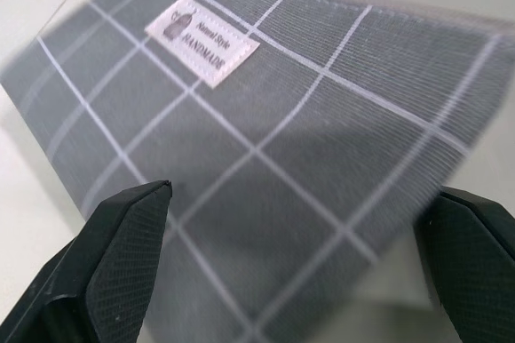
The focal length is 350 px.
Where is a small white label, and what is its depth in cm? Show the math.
Location: (201, 39)
Endpoints: (181, 61), (219, 17)
Span in pixels = sqrt((219 - 181)^2 + (61 - 17)^2) = 58 px
True span ≈ 2.3 cm
Depth = focal length * true span / span in pixels = 350 * 2.3 / 58 = 13.9 cm
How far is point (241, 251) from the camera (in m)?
0.09
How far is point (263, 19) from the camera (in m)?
0.13
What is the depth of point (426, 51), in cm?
9.7
